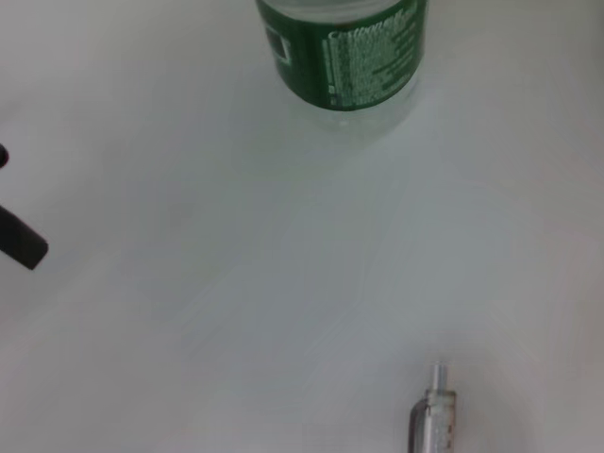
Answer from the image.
Relative to the camera, the point at x=215, y=260 sits at a depth of 23.7 cm.
The point at x=215, y=260 and the point at x=397, y=368 sit about 8.5 cm from each other.
The Euclidean distance from the point at x=159, y=219 to the point at x=309, y=418 measures 10.3 cm.
From where the picture was taken, the point at x=159, y=219 is about 24.6 cm away.
A string stretched from the point at x=200, y=22 to the point at x=394, y=120 would measure 10.6 cm.
